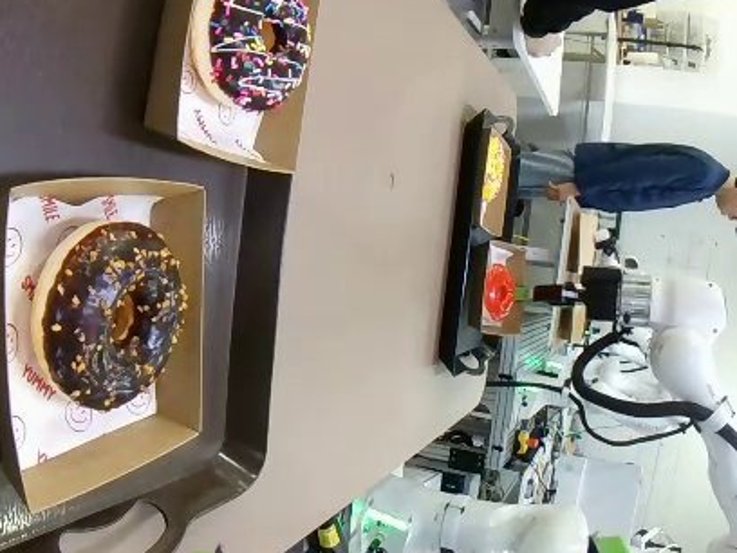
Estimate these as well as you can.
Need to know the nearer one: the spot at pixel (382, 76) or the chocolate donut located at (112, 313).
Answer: The chocolate donut located at (112, 313) is closer.
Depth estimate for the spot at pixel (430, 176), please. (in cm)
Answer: Roughly 79.8cm from the viewpoint.
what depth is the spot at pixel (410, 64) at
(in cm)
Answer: Its depth is about 69.1cm.
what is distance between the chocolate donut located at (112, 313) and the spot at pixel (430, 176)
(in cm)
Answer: Roughly 56.4cm.
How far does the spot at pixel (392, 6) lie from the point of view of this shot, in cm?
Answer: I'd say 63.0cm.
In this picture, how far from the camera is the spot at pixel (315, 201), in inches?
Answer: I'd say 21.4in.
